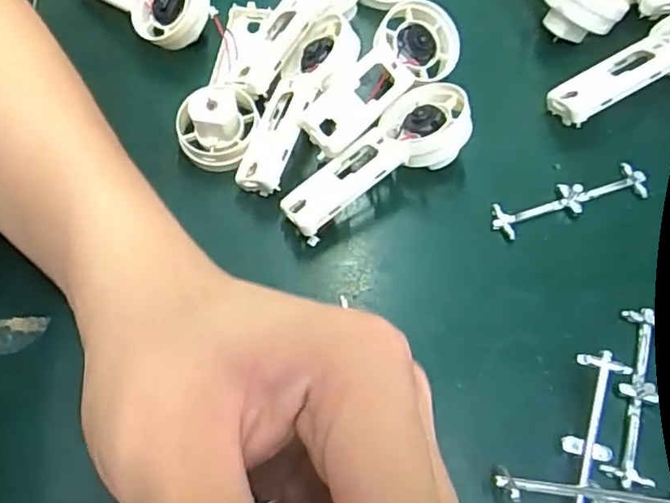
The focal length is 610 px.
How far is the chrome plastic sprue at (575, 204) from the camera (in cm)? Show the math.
Opposite edges: (491, 226), (646, 176)
Actual size ≈ 7.2 cm
Apparent size = √((646 - 491)² + (226 - 176)²) = 163 px
Distance from the camera = focal length × actual size / apparent size = 610 × 7.2 / 163 = 26.9 cm
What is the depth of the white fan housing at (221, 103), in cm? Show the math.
Opposite edges: (264, 8), (197, 167)
Actual size ≈ 8.3 cm
Apparent size = √((264 - 197)² + (167 - 8)²) = 173 px
Distance from the camera = focal length × actual size / apparent size = 610 × 8.3 / 173 = 29.3 cm
